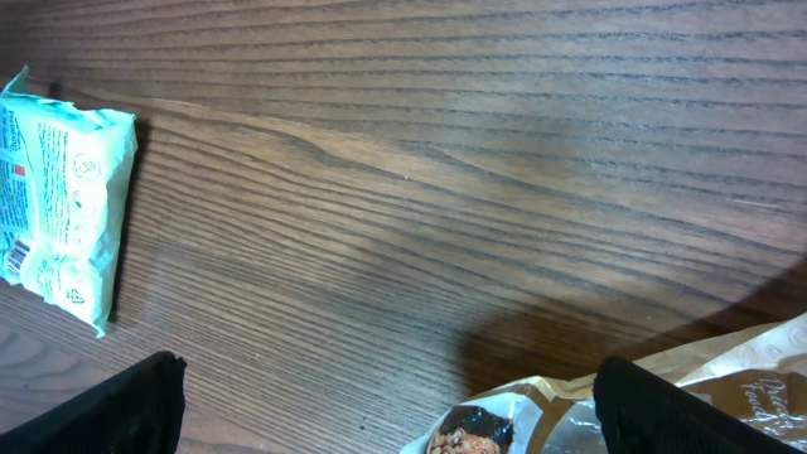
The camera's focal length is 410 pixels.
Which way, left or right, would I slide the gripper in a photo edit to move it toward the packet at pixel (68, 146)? left
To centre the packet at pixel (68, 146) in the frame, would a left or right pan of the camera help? left
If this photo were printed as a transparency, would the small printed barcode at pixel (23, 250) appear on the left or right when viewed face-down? right
